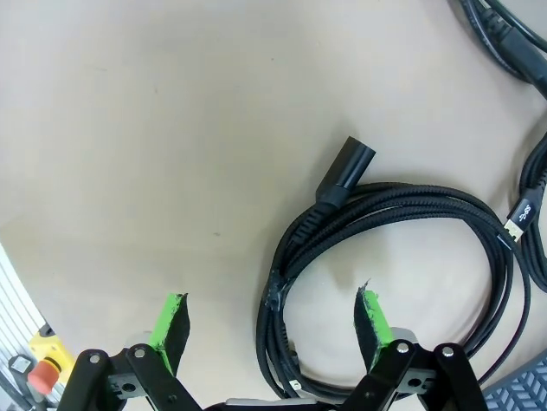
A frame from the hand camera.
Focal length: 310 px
If I'm looking through this camera, how far away is the surface at [134, 58]? Answer: Around 13.2 cm.
the depth at the surface at [252, 236]? Answer: I'd say 15.8 cm.
How far is the surface at [376, 237] from me, looking through this camera? Answer: 15.8 cm, roughly.
the depth at the surface at [243, 300]? Answer: Roughly 16.9 cm from the viewpoint.
Let me know whether the surface at [380, 150] is farther from the camera than 7 cm. Answer: yes
